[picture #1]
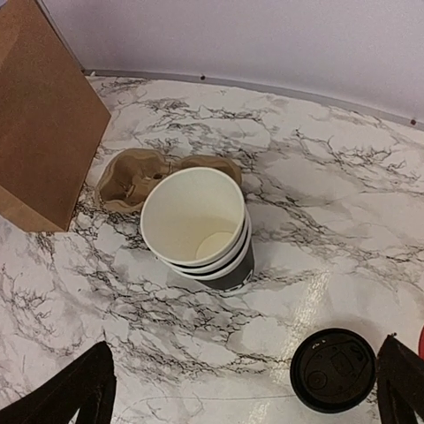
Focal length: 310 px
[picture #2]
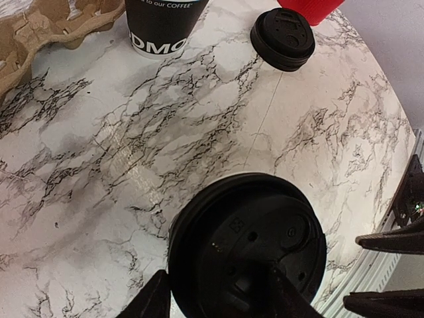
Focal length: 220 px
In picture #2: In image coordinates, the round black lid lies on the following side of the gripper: right.
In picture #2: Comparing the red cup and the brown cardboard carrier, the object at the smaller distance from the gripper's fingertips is the brown cardboard carrier.
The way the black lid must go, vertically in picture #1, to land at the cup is up.
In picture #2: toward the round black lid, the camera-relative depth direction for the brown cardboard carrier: farther
